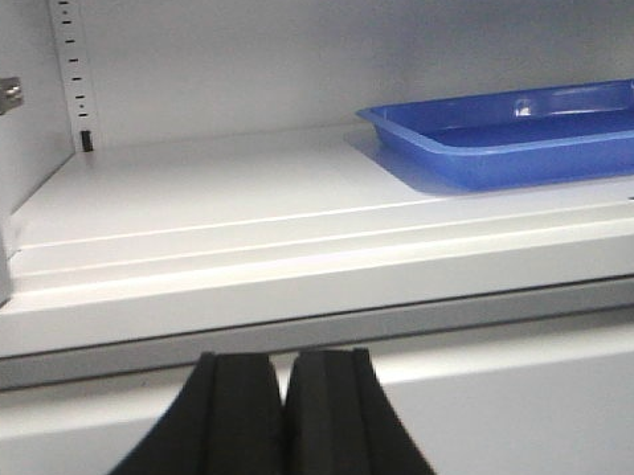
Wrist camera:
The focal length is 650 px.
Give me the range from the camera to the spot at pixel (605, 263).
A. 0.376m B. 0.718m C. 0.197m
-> A
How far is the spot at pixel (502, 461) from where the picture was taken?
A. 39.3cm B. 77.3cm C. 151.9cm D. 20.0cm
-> A
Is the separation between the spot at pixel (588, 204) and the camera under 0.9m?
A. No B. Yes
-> B
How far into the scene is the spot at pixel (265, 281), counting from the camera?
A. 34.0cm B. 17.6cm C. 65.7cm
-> A
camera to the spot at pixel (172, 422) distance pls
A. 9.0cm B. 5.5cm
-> A
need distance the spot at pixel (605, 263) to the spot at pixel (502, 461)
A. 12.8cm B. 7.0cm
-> A
